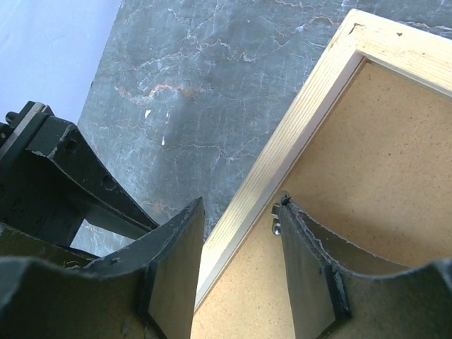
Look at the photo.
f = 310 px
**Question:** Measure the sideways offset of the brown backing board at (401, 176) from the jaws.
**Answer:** right: 6.3 cm

